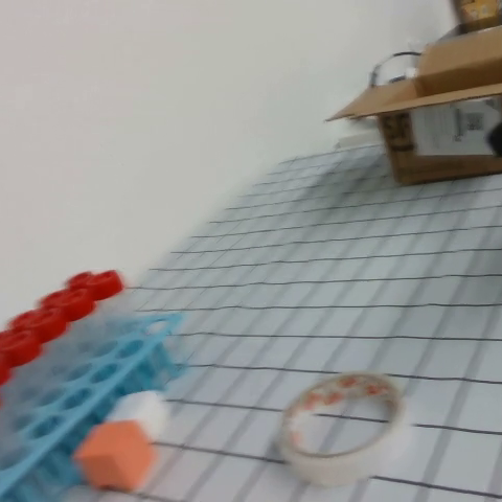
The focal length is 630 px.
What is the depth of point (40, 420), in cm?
49.4
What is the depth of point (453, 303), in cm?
54.9
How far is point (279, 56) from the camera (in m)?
1.228
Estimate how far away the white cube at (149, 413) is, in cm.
50.9
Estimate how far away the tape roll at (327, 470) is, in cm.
41.5
